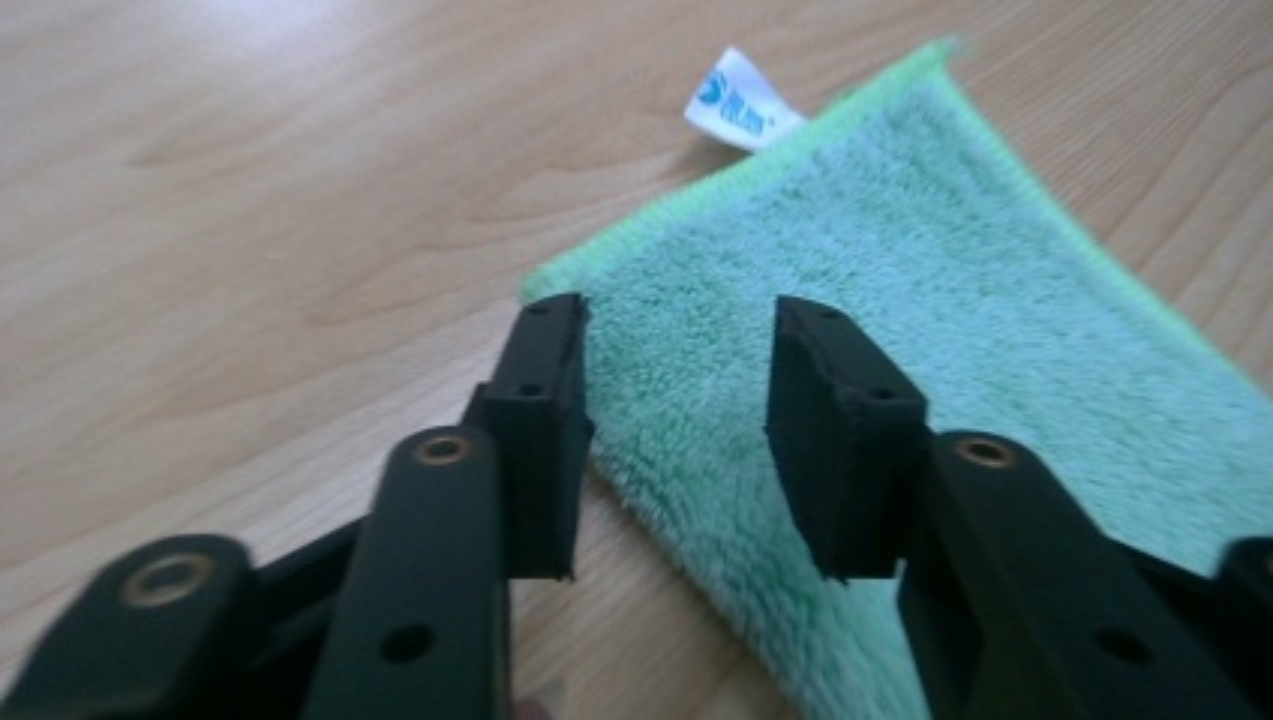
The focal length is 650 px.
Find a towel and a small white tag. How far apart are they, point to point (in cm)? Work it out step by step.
Towel: at (887, 217), depth ≈ 14.6 cm
Small white tag: at (737, 109), depth ≈ 14.7 cm
Offset across the image ≈ 4.2 cm
Depth offset = 14.7 - 14.6 = 0.1 cm
Straight-line distance = √(offset across the image² + depth offset²) = √(4.2² + 0.1²) = 4.2 cm
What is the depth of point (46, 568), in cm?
10.9
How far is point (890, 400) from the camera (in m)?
0.073
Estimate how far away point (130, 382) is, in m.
0.122
